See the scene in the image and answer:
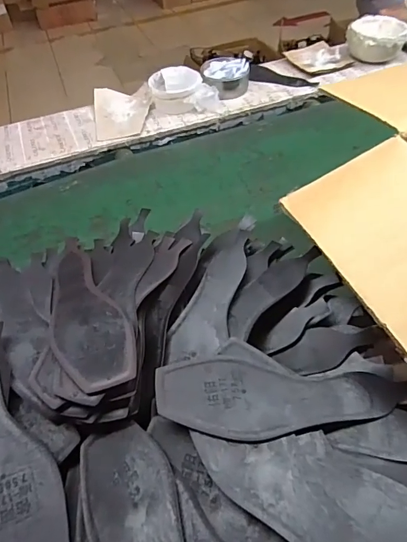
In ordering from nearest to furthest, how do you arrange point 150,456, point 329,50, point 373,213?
point 150,456 → point 373,213 → point 329,50

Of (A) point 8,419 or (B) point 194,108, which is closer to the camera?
(A) point 8,419

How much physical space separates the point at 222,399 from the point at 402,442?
0.494 ft

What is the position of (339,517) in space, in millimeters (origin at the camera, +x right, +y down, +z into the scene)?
(99, 178, 320)

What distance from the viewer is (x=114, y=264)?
495 millimetres

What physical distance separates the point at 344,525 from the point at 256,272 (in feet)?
0.811

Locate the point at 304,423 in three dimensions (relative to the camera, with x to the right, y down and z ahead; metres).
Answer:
(0.086, 0.128, 0.364)

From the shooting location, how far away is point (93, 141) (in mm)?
865

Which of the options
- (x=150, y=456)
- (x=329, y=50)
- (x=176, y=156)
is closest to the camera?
(x=150, y=456)

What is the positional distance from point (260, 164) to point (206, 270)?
42.6cm

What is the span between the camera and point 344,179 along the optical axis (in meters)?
0.445

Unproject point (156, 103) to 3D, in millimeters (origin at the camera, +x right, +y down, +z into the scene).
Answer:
(-112, -400, 935)

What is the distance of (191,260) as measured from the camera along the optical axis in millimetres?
492

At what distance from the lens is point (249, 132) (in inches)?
35.14

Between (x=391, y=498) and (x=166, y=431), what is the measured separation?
18.7cm

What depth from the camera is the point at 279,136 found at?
86.5cm

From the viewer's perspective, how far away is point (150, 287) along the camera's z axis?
18.35 inches

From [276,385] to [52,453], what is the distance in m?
0.220

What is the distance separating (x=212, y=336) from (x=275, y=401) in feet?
0.311

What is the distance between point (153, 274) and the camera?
0.479 metres

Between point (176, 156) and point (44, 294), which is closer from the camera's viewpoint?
point (44, 294)

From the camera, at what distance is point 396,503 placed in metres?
0.330

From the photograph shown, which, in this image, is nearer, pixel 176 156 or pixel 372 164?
pixel 372 164
